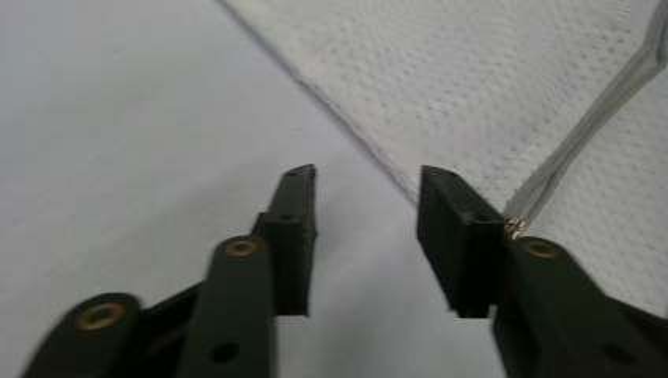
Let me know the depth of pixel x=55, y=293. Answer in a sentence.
From where the picture was taken, pixel x=55, y=293 is about 4.7 inches away.

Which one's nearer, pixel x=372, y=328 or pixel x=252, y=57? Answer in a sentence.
Between pixel x=372, y=328 and pixel x=252, y=57, the lens is nearest to pixel x=372, y=328.

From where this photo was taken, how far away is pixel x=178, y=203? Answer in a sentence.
Relative to the camera, pixel x=178, y=203 sits at a depth of 5.3 inches.

